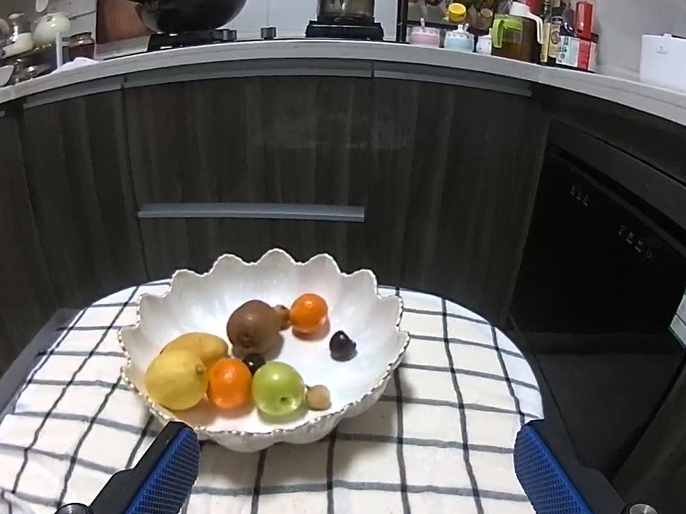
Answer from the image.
Q1. If a sensor reports each object's distance from the lens in meters, which reading would be lower, the kiwi at pixel (254, 323) or the wok at pixel (188, 12)?
A1. the kiwi

Q2. Would the claim 'the dishwasher at pixel (625, 254) sits to the left of the kiwi at pixel (254, 323) from the camera's view' be a mistake?
A2. yes

Q3. Suppose both were swapped for identical balls at the same spots. Which ball would appear tinier, the kiwi at pixel (254, 323) or the wok at pixel (188, 12)?
A3. the wok

Q4. If someone accidentally deleted half the image and the dishwasher at pixel (625, 254) vanished, which half went, left or right?
A4. right

